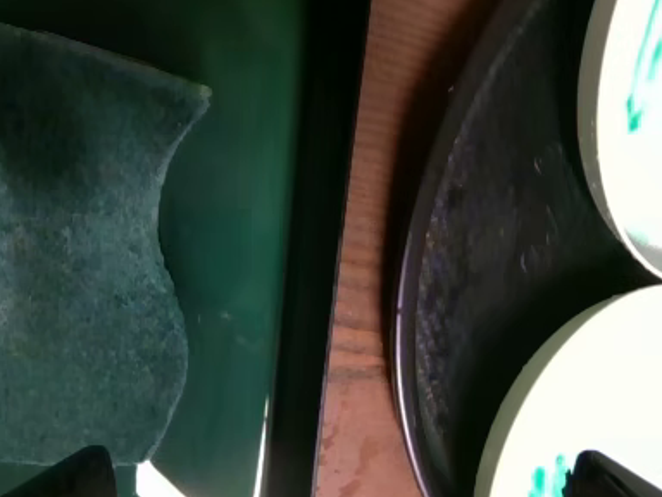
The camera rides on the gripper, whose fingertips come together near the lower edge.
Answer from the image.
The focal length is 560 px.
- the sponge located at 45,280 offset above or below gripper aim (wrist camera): Up: 0.7 centimetres.
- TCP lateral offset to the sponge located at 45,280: Left: 7.8 centimetres.
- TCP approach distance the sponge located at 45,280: 6.2 centimetres.
